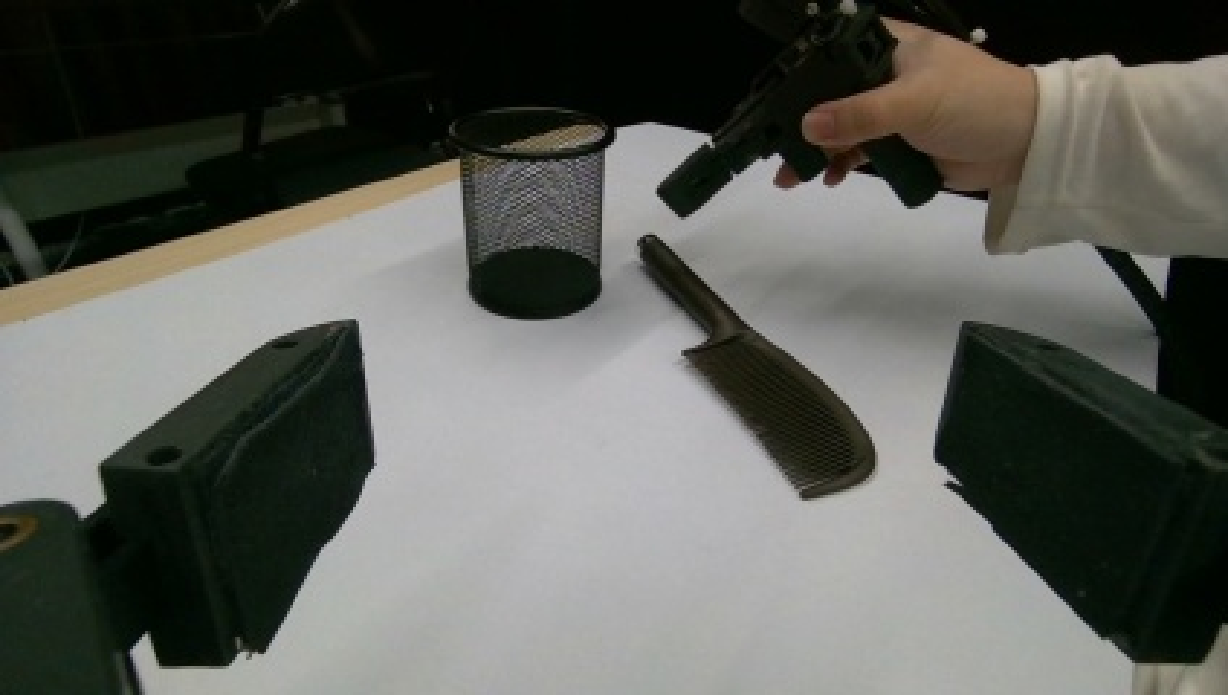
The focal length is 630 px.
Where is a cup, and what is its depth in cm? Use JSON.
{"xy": [522, 270], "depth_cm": 35.0}
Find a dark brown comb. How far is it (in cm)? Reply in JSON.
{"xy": [795, 412], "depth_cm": 29.9}
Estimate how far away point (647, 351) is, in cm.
34.7
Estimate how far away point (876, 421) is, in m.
0.306
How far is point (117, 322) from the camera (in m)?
0.345
